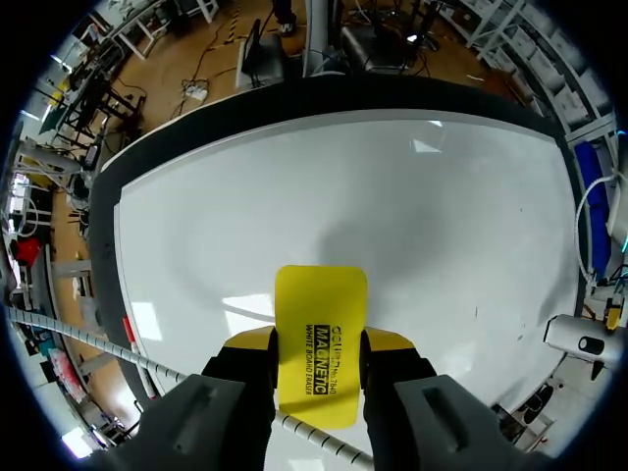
camera to pixel 466,367 distance pls 17.5 centimeters
Judging by depth only, is the eraser at pixel 321,343 nearer to the viewer than the whiteboard at pixel 343,196? Return a boolean. true
Nearer to camera: pixel 254,332, or pixel 485,143? pixel 254,332
Tell me the distance between the camera and pixel 262,244. 18.5 centimeters
I'm trying to tell which is farther from the camera, pixel 341,288 or pixel 325,78. pixel 325,78
How far back from the lens is pixel 288,273? 9.9 centimeters
How far is the eraser at pixel 321,343 located from pixel 288,273? 3.8 centimeters
What distance is there between pixel 262,244 and the whiteboard at pixel 343,196? 8.6 centimeters
